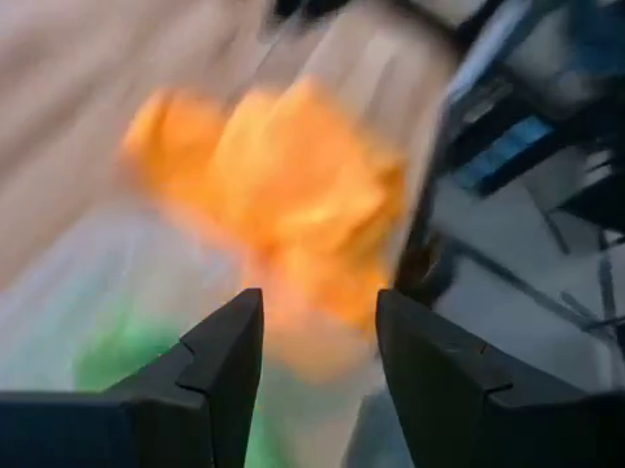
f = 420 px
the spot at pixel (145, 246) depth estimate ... 31.4 cm.
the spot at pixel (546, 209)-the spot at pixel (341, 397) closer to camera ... The spot at pixel (341, 397).
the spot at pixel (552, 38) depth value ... 69.9 cm.
